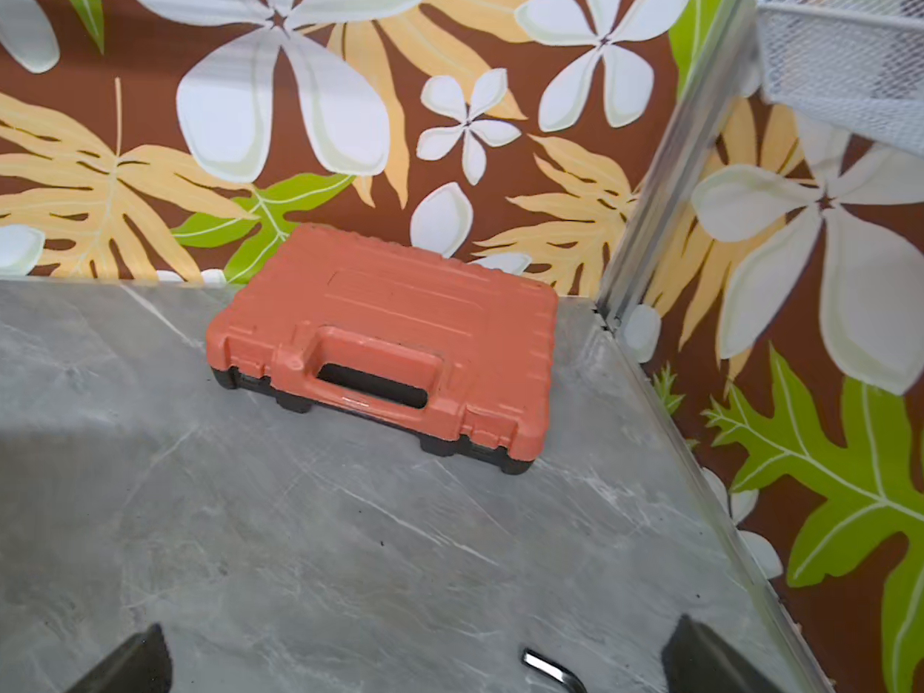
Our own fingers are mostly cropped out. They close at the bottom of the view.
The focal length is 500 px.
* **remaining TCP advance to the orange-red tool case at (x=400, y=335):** 30.5 centimeters.
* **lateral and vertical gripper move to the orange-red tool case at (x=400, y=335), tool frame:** 0.6 centimeters to the left; 6.2 centimeters down.
